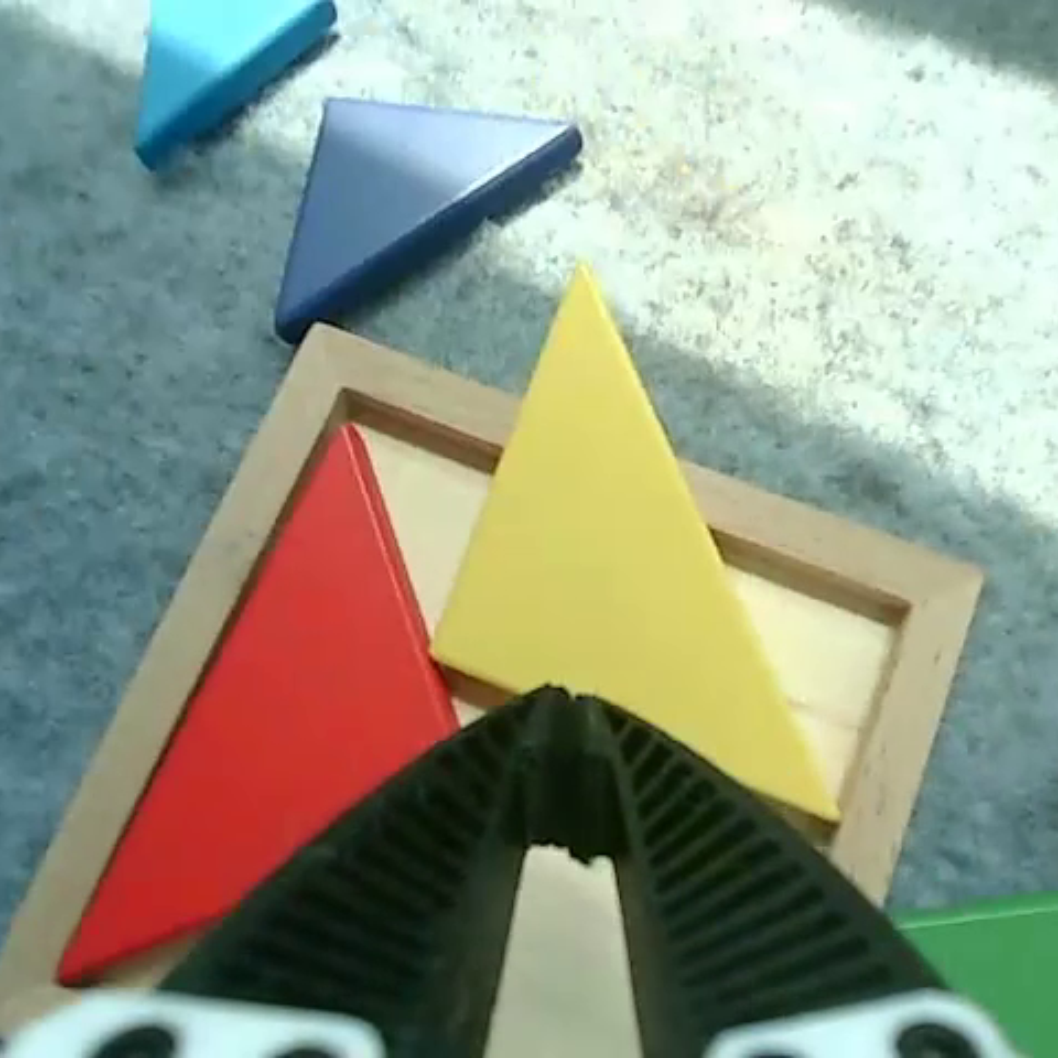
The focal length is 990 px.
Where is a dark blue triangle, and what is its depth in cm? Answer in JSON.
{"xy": [402, 199], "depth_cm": 17.9}
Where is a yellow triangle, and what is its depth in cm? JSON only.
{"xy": [600, 554], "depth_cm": 15.8}
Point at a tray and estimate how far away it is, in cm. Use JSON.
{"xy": [909, 706], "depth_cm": 15.7}
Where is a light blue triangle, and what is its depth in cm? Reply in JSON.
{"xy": [217, 54], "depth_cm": 18.7}
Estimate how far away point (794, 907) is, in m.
0.090
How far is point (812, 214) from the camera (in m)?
0.189
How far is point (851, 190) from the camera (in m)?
0.190
